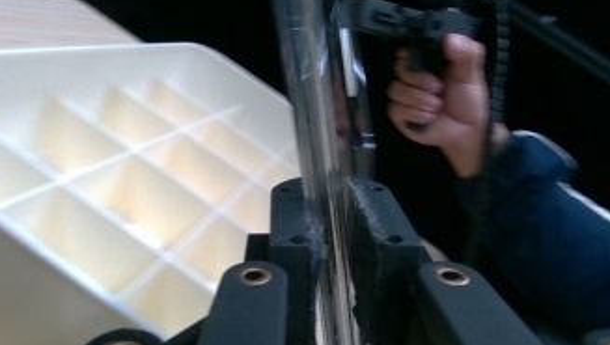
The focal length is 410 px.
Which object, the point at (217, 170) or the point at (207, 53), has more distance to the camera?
The point at (207, 53).
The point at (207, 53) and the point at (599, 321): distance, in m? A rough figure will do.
0.46 m.
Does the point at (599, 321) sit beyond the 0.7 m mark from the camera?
No.
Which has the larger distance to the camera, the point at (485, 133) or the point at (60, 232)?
The point at (485, 133).
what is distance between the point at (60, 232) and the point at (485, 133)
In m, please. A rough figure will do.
0.36 m.
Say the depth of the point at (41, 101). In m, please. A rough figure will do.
0.23 m.
